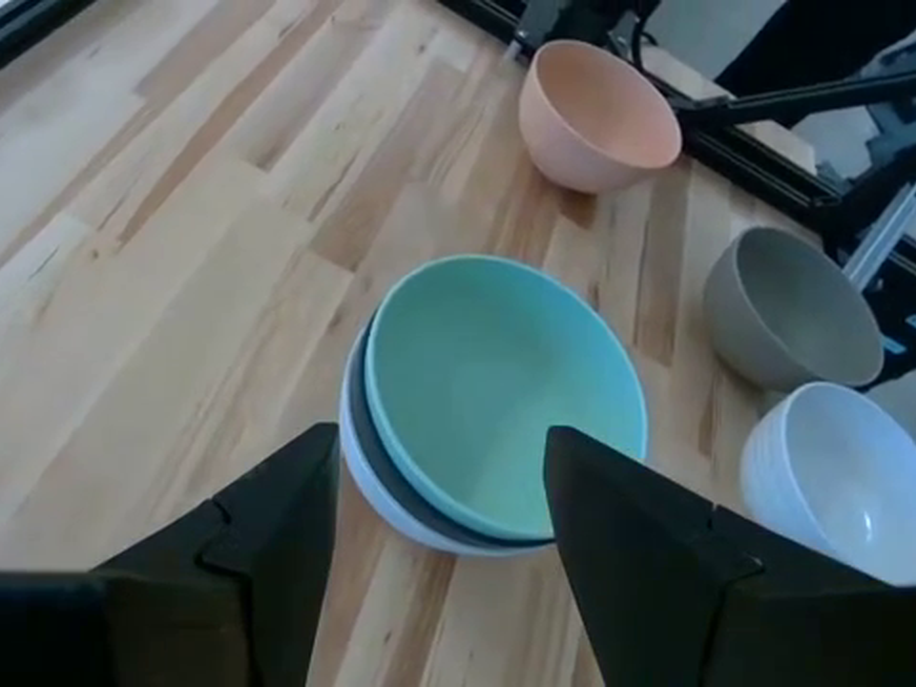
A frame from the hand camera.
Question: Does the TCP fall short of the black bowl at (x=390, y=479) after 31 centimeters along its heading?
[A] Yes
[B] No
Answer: B

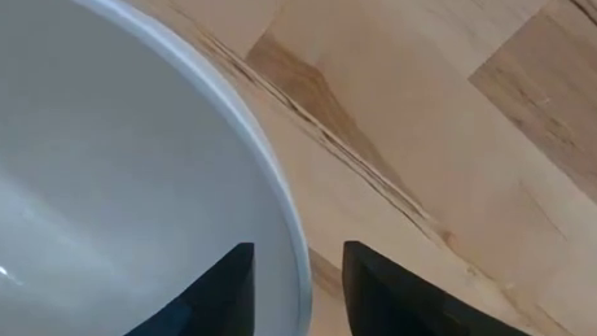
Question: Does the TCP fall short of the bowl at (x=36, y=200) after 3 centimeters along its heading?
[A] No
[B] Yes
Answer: B

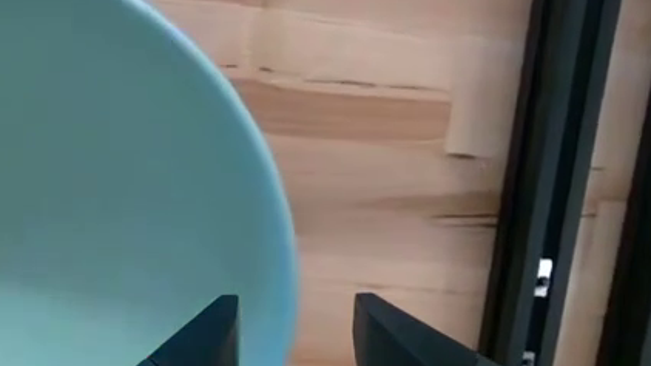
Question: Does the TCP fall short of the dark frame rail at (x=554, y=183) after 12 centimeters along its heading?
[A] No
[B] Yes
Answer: A

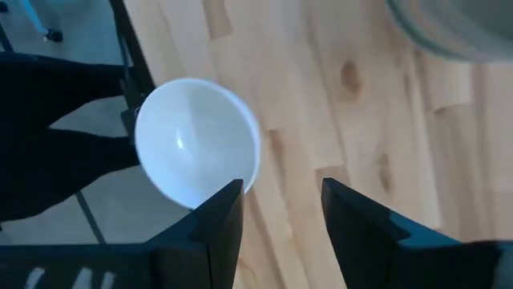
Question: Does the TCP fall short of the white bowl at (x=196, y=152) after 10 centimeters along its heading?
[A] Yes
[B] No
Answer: A

